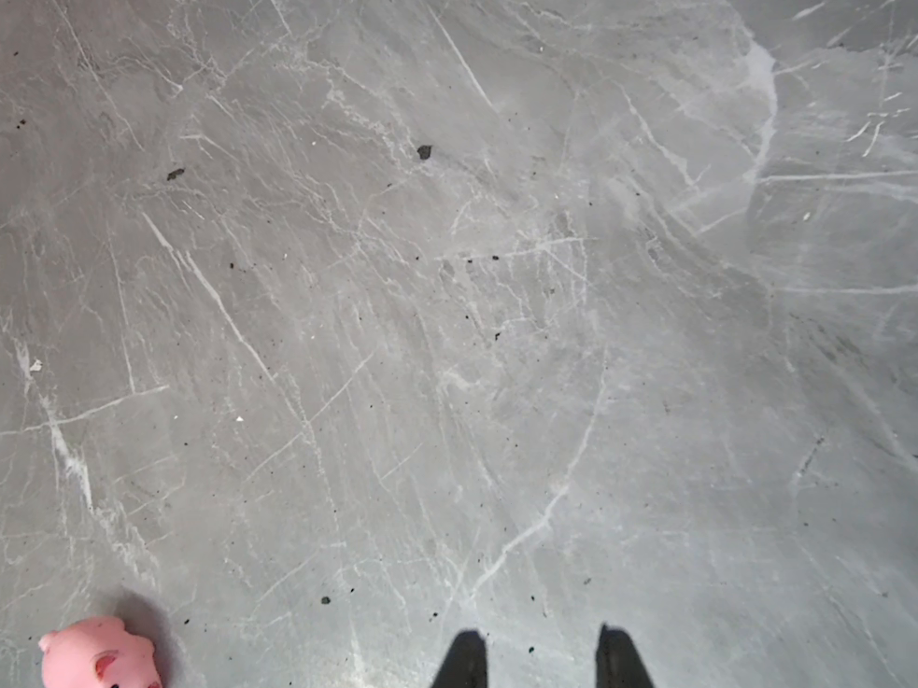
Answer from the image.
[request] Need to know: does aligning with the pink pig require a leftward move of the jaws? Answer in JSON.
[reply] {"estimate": true}
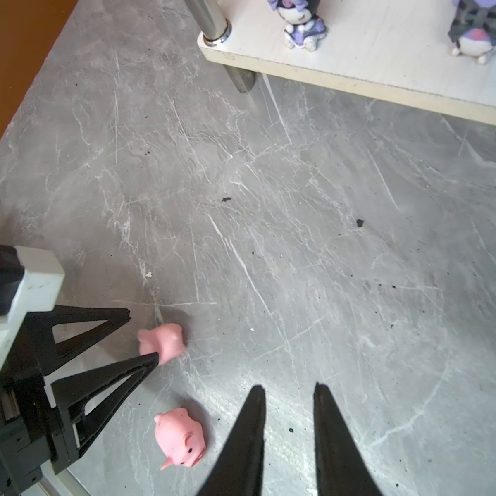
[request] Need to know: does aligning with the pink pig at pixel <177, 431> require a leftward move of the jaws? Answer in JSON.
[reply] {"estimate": true}
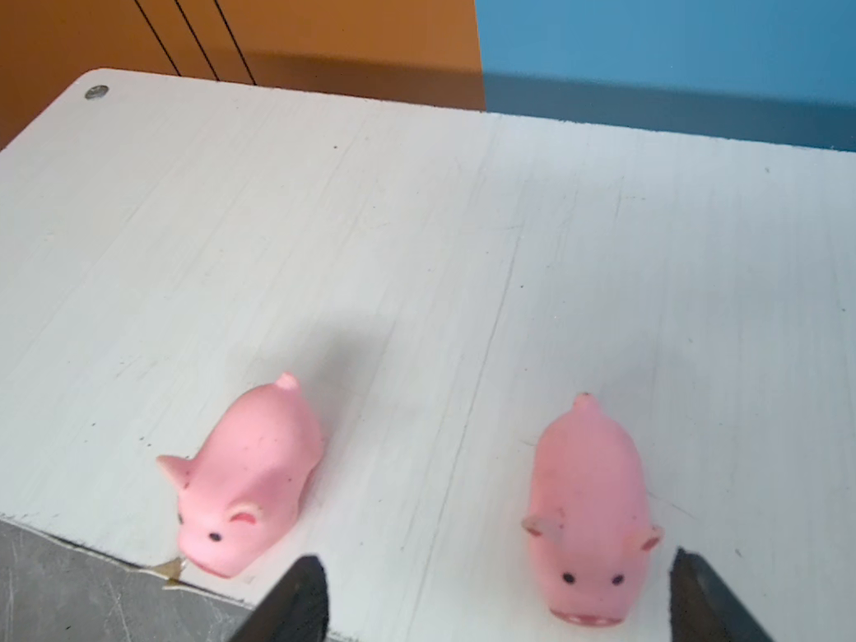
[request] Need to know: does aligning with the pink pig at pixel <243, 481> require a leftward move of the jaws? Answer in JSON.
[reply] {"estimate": true}
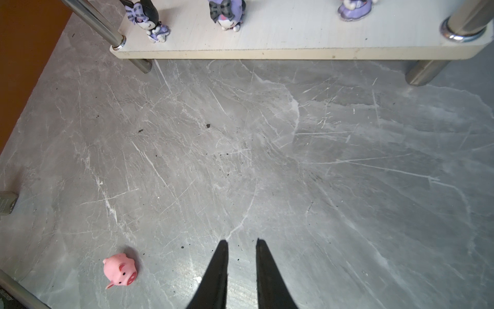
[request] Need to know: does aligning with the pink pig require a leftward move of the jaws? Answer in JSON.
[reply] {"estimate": true}
